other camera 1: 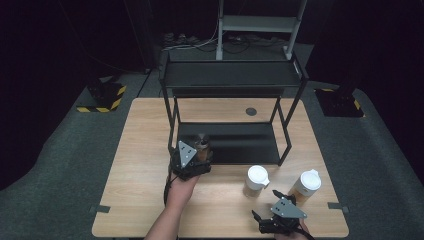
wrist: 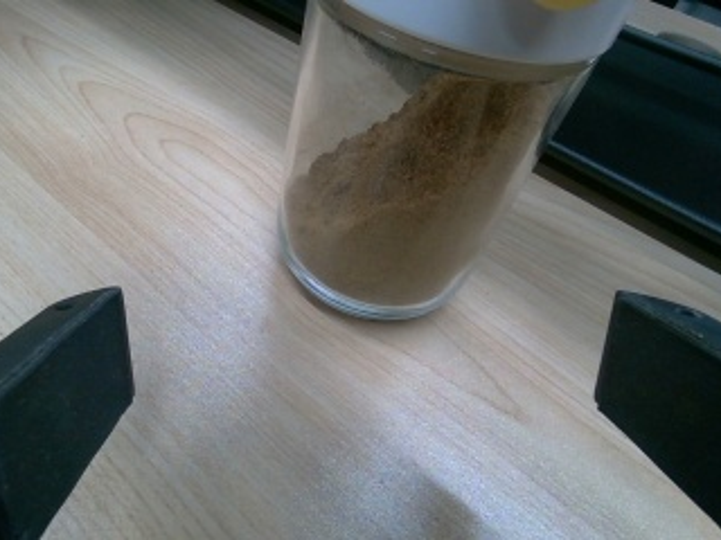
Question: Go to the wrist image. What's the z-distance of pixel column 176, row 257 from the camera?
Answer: 0.172 metres

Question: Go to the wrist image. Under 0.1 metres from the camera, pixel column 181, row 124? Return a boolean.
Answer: false

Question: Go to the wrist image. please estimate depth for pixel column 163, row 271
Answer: 0.166 metres

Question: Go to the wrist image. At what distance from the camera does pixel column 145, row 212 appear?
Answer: 0.181 metres

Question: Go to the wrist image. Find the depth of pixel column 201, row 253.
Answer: 0.175 metres

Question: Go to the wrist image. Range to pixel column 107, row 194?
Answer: 0.183 metres

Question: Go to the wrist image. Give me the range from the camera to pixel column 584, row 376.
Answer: 0.170 metres

